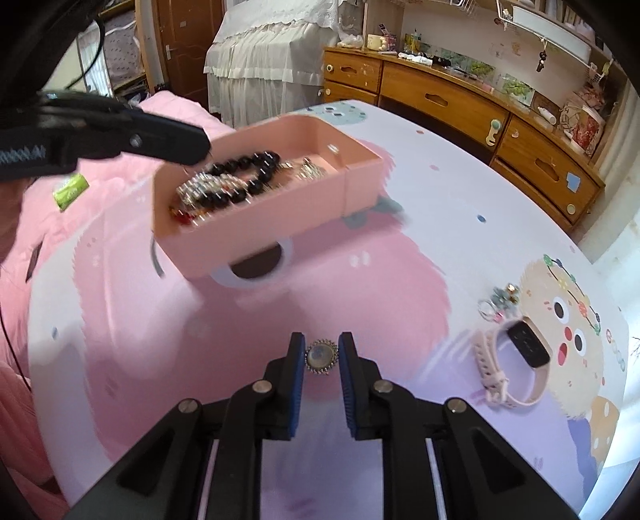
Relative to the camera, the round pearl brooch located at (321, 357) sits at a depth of 12.3 cm.
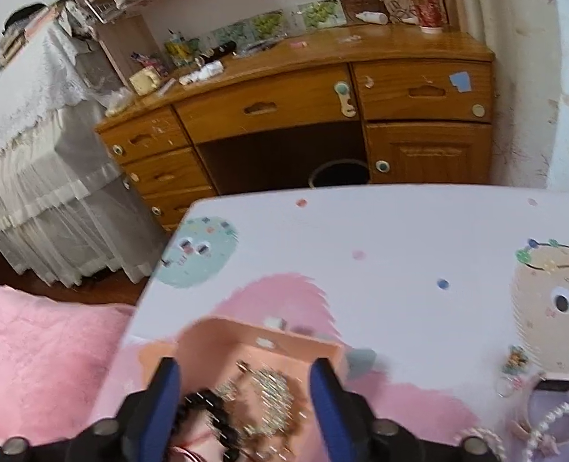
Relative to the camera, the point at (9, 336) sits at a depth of 57.9 cm.
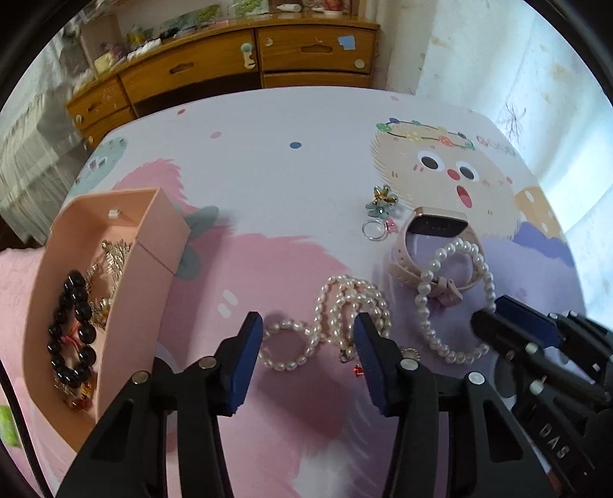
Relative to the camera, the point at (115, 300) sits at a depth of 8.9 cm.
